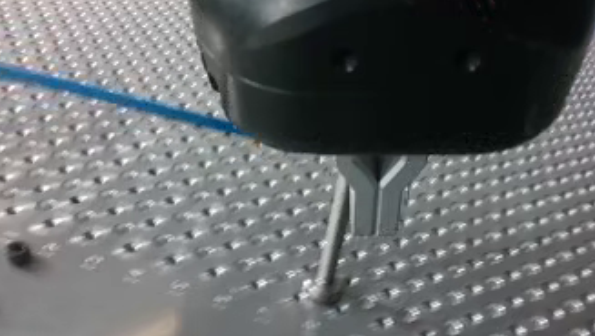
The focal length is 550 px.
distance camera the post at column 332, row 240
23.6 centimeters

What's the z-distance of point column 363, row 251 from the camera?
28.2 centimeters

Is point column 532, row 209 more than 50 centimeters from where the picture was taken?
no

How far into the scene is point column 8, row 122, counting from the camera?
33.4 centimeters

